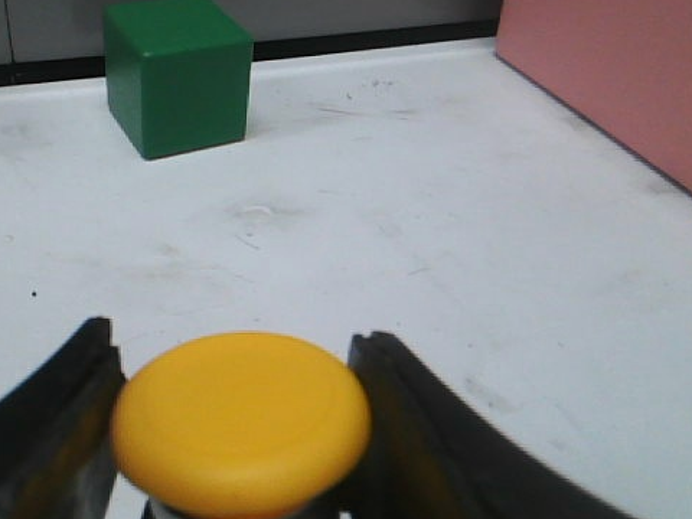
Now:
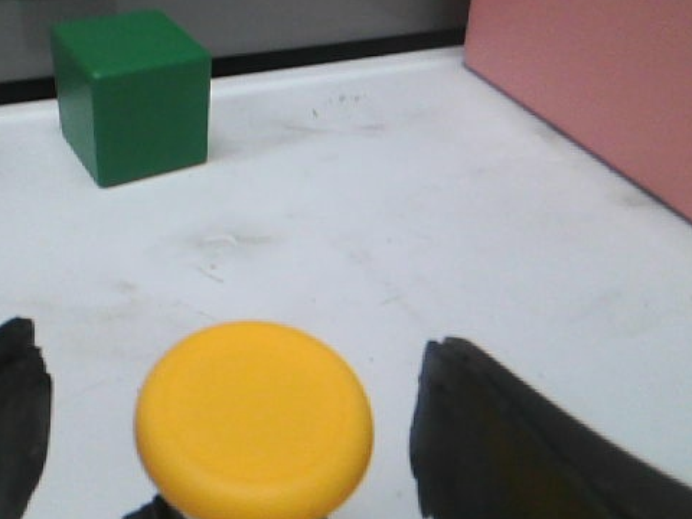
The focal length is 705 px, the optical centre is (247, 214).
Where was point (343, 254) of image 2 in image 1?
[373, 228]
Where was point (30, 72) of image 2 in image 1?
[80, 53]
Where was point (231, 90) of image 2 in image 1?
[270, 72]
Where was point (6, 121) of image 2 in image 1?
[57, 97]
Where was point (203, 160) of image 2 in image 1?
[242, 138]
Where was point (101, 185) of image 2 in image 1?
[146, 157]
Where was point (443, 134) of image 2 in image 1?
[473, 121]
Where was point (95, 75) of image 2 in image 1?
[145, 54]
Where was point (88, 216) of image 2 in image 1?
[134, 186]
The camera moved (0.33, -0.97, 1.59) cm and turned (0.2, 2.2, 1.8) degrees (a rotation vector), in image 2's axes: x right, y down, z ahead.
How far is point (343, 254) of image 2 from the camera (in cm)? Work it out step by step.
In image 1: (373, 228)
Lens distortion: small
Without the rotation = (373, 228) rotated by (-0.2, -2.2, -1.8) degrees = (346, 227)
Disparity in y = 227 - 254 = -27 px
Pixels from centre = 227 - 214 = 13 px
Depth = (focal length * move down - pixels from centre * move ahead) / disparity = (705 * (-0.97) - 13 * 1.59) / (-27) = (-683.85 - 20.67) / (-27) = -704.52 / (-27) = 26.1 cm
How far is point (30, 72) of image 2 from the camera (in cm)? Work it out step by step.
In image 1: (80, 53)
Lens distortion: small
Without the rotation = (80, 53) rotated by (-0.2, -2.2, -1.8) degrees = (46, 60)
Disparity in x = 46 - 30 = 16 px
Pixels from centre = 46 - 247 = -201 px
Depth = (focal length * move right - pixels from centre * move ahead) / disparity = (705 * 0.33 - (-201) * 1.59) / 16 = (232.65 - (-319.59)) / 16 = 552.24 / 16 = 34.5 cm
